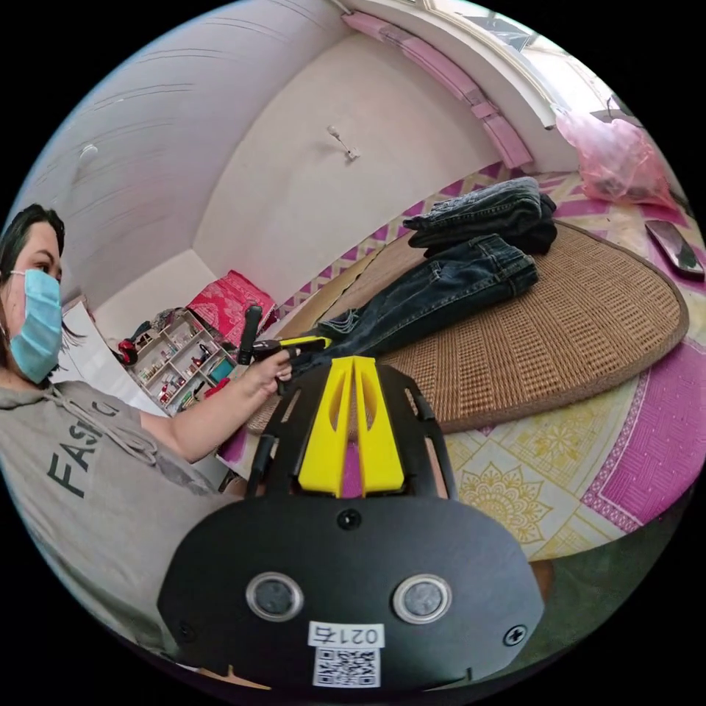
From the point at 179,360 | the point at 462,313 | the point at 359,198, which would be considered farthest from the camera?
the point at 179,360

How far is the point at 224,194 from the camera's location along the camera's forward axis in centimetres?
216.3

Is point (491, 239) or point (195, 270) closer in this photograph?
point (491, 239)

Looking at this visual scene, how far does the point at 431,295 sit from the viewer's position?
0.328 meters

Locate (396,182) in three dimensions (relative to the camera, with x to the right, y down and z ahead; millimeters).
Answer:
(396, -1765, 1621)

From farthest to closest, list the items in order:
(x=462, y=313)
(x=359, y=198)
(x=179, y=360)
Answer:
1. (x=179, y=360)
2. (x=359, y=198)
3. (x=462, y=313)

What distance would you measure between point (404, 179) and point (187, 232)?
3.715 meters

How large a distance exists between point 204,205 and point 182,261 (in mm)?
1207

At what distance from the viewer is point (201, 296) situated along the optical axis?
2715mm

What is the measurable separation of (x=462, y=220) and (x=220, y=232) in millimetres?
3874

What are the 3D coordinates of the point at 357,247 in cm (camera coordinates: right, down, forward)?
(1.3, -130.0, 223.4)

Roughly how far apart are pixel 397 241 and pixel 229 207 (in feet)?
8.766

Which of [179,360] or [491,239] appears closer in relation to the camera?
[491,239]

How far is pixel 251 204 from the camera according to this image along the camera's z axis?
7.234ft

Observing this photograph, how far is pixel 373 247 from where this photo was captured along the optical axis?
2.149 m

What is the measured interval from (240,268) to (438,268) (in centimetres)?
371.8

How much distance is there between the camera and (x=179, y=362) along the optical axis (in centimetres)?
259.6

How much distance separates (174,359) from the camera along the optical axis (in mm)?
2510

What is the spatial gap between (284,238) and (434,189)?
1969mm

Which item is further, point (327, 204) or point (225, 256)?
point (225, 256)

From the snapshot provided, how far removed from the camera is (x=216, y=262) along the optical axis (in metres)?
3.172

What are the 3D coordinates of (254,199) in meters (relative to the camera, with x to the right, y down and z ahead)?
(-1.414, -2.185, 2.151)

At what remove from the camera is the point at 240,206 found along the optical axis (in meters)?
2.262
